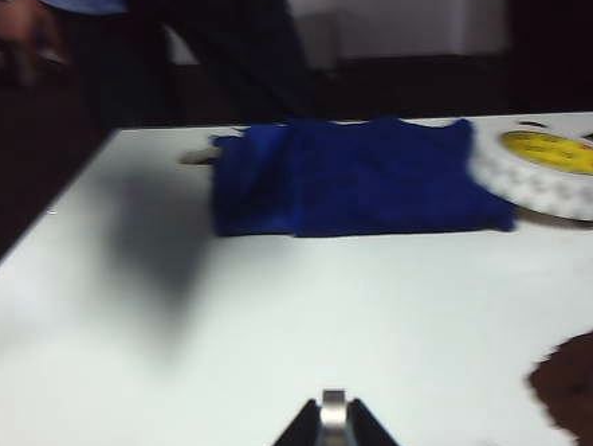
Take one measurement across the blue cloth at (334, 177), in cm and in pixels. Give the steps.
True size ≈ 19.7 cm
Edges: (214, 181), (467, 174)
Size in pixels = √((467 - 214)² + (181 - 174)²) = 253 px
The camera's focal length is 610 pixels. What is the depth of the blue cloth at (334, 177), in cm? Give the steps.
Depth = focal length · true size / size in pixels = 610 · 19.7 / 253 = 47.5 cm
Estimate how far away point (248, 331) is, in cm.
33.1
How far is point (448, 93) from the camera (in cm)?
327.3
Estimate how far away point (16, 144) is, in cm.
292.0
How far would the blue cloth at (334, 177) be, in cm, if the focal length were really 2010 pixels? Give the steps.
Depth = focal length · true size / size in pixels = 2010 · 19.7 / 253 = 156.5 cm
